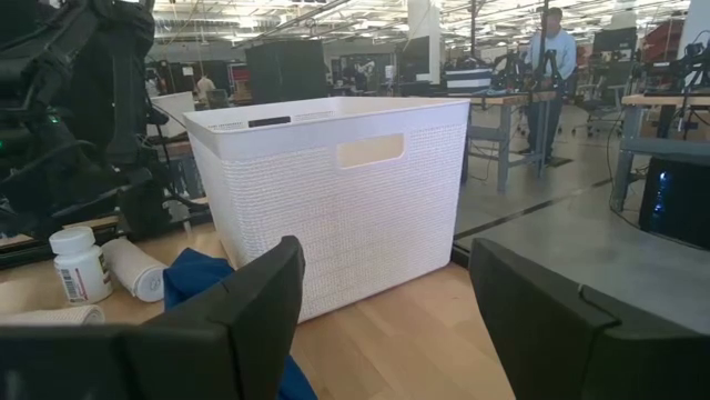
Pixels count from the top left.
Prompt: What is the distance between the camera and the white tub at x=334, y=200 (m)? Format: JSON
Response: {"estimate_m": 0.35}

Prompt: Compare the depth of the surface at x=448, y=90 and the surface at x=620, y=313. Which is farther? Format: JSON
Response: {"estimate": "surface at x=448, y=90"}

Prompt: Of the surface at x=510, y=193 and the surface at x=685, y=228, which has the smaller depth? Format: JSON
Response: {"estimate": "surface at x=685, y=228"}

